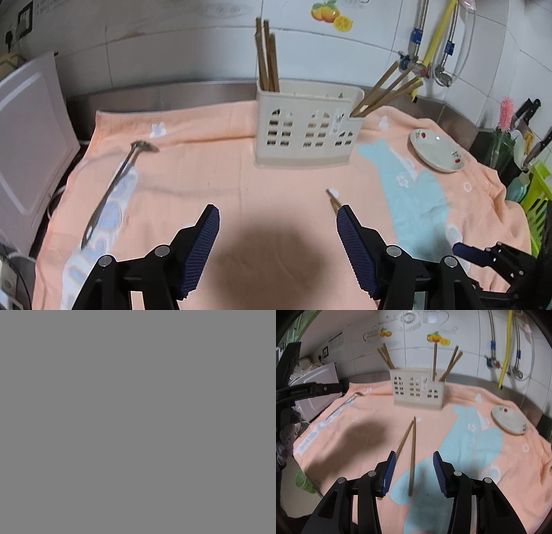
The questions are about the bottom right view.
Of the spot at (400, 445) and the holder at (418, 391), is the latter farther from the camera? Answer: yep
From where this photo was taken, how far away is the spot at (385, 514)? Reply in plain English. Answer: In this image, the depth of the spot at (385, 514) is roughly 132 millimetres.
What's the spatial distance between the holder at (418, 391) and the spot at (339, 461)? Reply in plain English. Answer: Measured point to point, the holder at (418, 391) and the spot at (339, 461) are 324 millimetres apart.
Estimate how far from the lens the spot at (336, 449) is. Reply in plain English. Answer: Relative to the camera, the spot at (336, 449) sits at a depth of 240 millimetres.
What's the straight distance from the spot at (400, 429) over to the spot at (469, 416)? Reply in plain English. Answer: The actual distance between the spot at (400, 429) and the spot at (469, 416) is close to 250 millimetres.
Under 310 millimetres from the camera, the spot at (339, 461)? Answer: yep
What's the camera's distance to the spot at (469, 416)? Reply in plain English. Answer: Relative to the camera, the spot at (469, 416) sits at a depth of 346 millimetres.
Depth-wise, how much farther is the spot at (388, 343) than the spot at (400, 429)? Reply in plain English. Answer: The difference in camera distance, the spot at (388, 343) minus the spot at (400, 429), is 76 millimetres.
